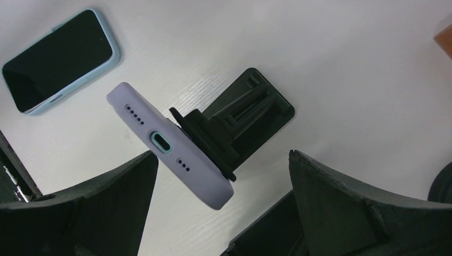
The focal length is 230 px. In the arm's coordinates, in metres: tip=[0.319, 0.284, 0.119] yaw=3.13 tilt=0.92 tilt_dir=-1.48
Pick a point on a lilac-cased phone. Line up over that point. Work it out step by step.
Lilac-cased phone: pixel (170, 144)
Spot straight below the gripper: (222, 154)
Gap right in the image ≈ -0.014 m
Gap up in the image ≈ 0.009 m
Image right, in the arm's axes = (cos(yaw), sin(yaw)) = (cos(3.13), sin(3.13)) = (-1.000, 0.012)
Image up, in the arm's axes = (-sin(yaw), cos(yaw)) = (-0.012, -1.000)
Move = gap right * image right + gap up * image up = -0.014 * (-1.000, 0.012) + 0.009 * (-0.012, -1.000) = (0.014, -0.009) m
Target = tip + move = (0.319, 0.284) + (0.014, -0.009) = (0.333, 0.275) m
Length of the move = sqrt(0.014^2 + (-0.009)^2) = 0.017 m
Lined up to begin with (within 0.02 m)? 0.017 < 0.02, so yes
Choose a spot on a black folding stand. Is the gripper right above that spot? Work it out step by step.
Black folding stand: pixel (250, 114)
Spot straight below the gripper: (222, 154)
Gap right in the image ≈ 0.017 m
Gap up in the image ≈ 0.030 m
Image right, in the arm's axes = (cos(yaw), sin(yaw)) = (cos(3.13), sin(3.13)) = (-1.000, 0.012)
Image up, in the arm's axes = (-sin(yaw), cos(yaw)) = (-0.012, -1.000)
Move = gap right * image right + gap up * image up = 0.017 * (-1.000, 0.012) + 0.030 * (-0.012, -1.000) = (-0.017, -0.030) m
Target = tip + move = (0.319, 0.284) + (-0.017, -0.030) = (0.302, 0.254) m
Length of the move = sqrt((-0.017)^2 + (-0.030)^2) = 0.034 m
Lined up (within 0.02 m)? 0.034 >= 0.02, so no
